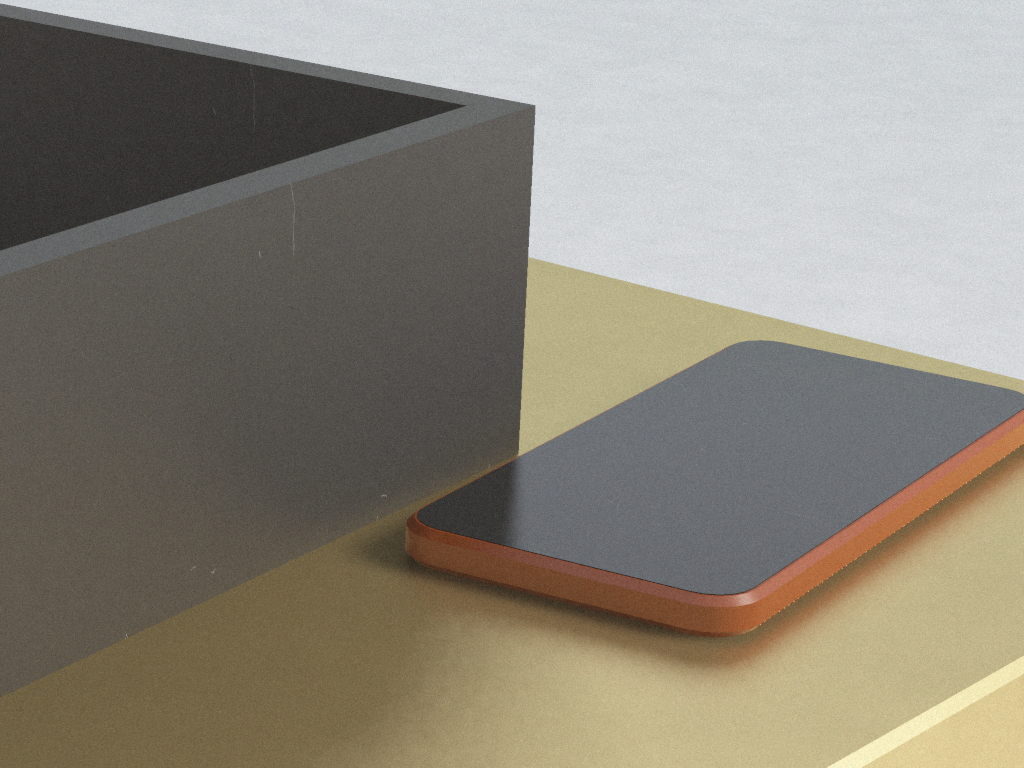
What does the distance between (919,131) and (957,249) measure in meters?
0.549

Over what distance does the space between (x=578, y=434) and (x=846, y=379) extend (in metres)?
0.075

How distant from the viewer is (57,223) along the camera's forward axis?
76.7 cm

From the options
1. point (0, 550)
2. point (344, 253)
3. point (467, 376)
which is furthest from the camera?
point (467, 376)

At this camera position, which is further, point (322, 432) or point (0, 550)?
point (322, 432)

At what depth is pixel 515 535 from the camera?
65.5cm

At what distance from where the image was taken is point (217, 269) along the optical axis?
24.43 inches

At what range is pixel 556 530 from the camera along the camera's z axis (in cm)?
65.9

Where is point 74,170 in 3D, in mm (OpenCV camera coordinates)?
(-96, -47, 760)

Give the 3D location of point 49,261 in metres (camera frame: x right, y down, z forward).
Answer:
(-0.077, -0.021, 0.579)

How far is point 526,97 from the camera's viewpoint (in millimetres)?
4384

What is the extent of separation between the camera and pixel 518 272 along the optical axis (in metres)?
0.711

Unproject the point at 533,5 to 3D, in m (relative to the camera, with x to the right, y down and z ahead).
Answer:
(0.031, -0.540, 4.936)

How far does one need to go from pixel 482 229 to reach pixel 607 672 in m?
0.117

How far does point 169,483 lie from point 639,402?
146mm

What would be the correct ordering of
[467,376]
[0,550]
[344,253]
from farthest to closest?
[467,376] → [344,253] → [0,550]

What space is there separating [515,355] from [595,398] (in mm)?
52

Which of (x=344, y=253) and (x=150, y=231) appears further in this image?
(x=344, y=253)

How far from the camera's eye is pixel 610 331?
0.813 meters

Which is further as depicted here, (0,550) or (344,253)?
(344,253)

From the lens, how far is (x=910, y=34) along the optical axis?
4864mm

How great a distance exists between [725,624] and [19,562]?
0.130 metres

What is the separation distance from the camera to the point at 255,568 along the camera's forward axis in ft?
2.134
